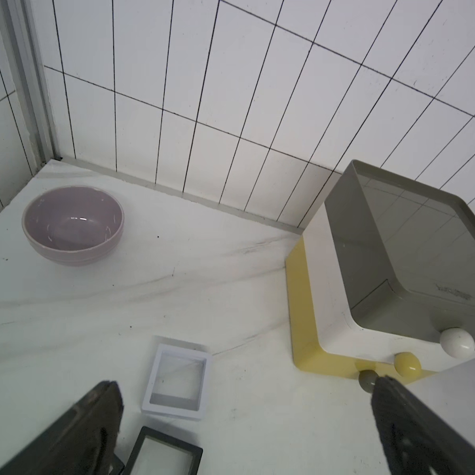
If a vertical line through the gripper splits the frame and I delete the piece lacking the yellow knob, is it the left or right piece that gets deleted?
left
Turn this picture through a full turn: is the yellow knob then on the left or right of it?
right
